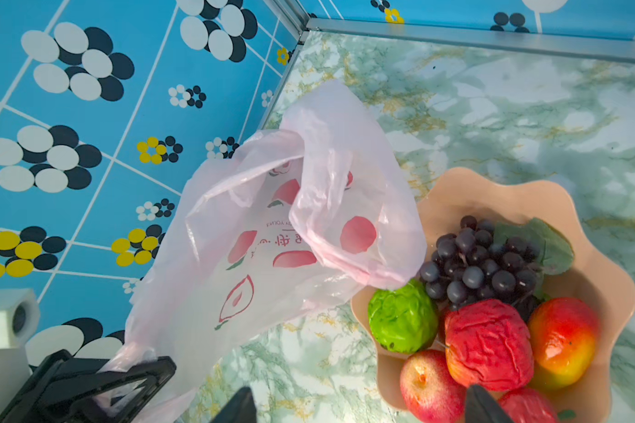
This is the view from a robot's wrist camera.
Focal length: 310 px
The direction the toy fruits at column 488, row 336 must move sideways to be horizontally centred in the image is left.
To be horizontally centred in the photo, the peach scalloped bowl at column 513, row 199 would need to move left.
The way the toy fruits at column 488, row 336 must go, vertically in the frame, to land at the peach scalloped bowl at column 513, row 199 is up.
